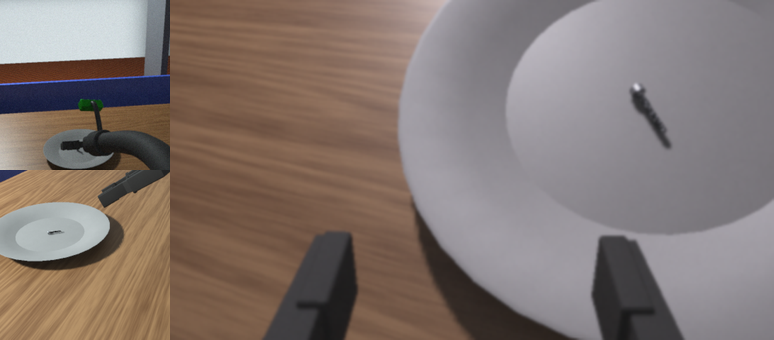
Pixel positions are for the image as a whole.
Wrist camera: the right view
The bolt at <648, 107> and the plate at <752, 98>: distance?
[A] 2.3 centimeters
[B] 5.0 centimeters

[B] 5.0 centimeters

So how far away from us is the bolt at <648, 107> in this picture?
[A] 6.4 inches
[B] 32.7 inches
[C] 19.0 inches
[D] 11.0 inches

[D] 11.0 inches

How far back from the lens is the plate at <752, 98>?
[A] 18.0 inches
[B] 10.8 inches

[B] 10.8 inches

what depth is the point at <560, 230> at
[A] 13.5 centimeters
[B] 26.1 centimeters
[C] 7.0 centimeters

[B] 26.1 centimeters

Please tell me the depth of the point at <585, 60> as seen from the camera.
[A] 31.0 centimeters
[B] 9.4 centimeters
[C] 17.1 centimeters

[A] 31.0 centimeters

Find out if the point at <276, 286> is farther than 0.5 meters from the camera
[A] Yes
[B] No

[B] No

